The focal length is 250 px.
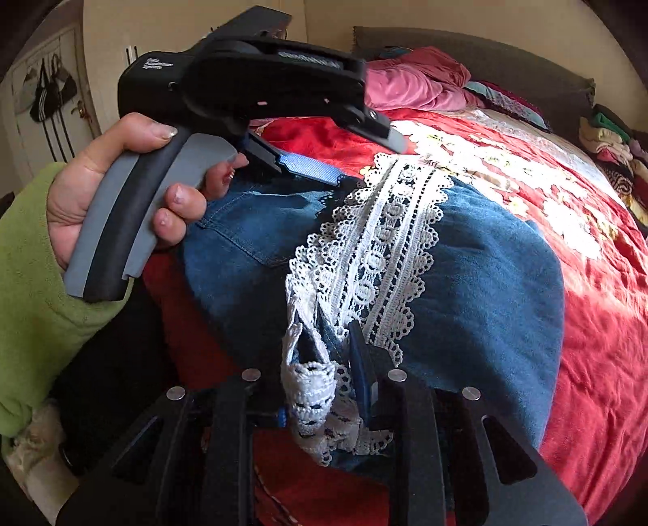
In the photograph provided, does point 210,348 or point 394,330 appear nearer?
point 394,330

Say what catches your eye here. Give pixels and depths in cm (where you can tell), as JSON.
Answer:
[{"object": "jeans", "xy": [486, 283], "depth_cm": 12.0}, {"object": "bed", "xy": [600, 344]}]

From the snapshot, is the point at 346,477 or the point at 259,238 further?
the point at 259,238

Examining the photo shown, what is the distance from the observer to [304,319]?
10.6 centimetres

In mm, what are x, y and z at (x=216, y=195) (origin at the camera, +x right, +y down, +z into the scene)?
(-55, -37, 119)

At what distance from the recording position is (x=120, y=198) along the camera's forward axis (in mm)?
85

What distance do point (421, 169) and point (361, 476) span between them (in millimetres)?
210

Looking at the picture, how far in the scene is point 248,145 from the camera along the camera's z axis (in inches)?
6.03

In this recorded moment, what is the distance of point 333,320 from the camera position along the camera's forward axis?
118 millimetres

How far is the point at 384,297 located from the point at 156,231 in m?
0.12

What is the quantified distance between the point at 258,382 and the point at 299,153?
32.3cm

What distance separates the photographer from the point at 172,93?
0.07m

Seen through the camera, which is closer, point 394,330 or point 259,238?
point 394,330

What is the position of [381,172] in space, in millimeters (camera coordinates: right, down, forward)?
(46, -72, 177)

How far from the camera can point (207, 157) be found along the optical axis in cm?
10.6

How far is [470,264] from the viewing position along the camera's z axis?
125 mm

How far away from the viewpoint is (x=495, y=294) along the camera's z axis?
0.12 metres

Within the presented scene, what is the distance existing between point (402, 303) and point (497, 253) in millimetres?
75
